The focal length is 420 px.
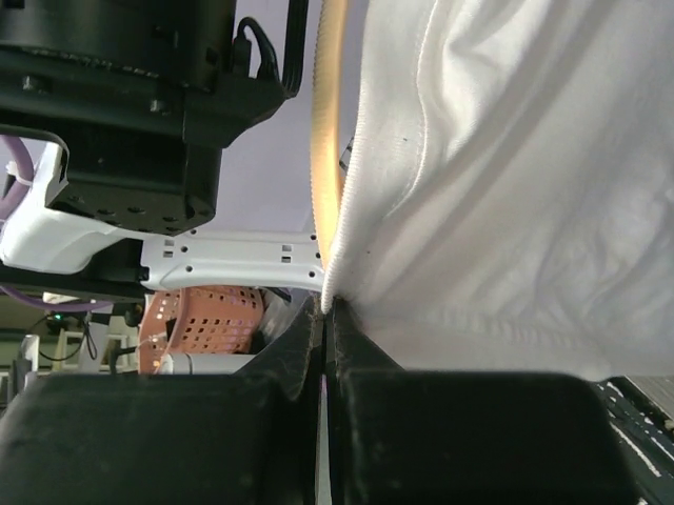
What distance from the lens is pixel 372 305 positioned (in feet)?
0.484

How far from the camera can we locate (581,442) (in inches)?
1.20

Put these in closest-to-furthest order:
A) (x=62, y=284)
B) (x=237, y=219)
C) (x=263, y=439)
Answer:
(x=263, y=439) < (x=62, y=284) < (x=237, y=219)

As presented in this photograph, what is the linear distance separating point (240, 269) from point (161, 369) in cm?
33.6

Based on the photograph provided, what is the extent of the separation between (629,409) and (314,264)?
0.281m

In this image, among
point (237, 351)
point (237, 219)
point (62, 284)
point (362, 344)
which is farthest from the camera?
point (237, 351)

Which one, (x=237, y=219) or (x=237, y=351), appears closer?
(x=237, y=219)

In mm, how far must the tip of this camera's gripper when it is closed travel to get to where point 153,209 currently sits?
73

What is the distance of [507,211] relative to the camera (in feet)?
0.539

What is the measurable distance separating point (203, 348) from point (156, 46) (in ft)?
2.450

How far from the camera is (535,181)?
164 mm

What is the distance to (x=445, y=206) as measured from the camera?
14.6 centimetres

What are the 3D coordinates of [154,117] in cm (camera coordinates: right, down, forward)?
(-4.7, -3.7, 10.8)

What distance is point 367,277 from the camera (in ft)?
0.461

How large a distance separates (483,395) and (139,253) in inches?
14.73

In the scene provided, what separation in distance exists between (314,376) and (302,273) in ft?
0.973

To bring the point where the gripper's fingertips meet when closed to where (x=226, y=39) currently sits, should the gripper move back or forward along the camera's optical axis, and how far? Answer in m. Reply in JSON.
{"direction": "back", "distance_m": 0.043}

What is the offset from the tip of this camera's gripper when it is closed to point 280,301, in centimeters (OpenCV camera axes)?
(-9.2, 6.4, 62.4)

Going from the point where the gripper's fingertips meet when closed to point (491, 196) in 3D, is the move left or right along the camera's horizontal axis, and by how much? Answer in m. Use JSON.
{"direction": "right", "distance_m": 0.063}

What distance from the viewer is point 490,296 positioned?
0.181 meters

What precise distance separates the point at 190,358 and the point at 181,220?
19.50 inches

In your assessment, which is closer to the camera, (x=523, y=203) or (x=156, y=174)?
(x=156, y=174)

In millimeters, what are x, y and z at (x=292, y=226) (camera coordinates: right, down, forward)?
(-69, -54, 733)

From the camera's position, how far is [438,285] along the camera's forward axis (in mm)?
165

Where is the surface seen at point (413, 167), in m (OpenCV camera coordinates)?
(0.025, -0.027, 0.125)

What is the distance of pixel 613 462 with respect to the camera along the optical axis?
0.030 meters

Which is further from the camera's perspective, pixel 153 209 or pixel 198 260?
pixel 198 260
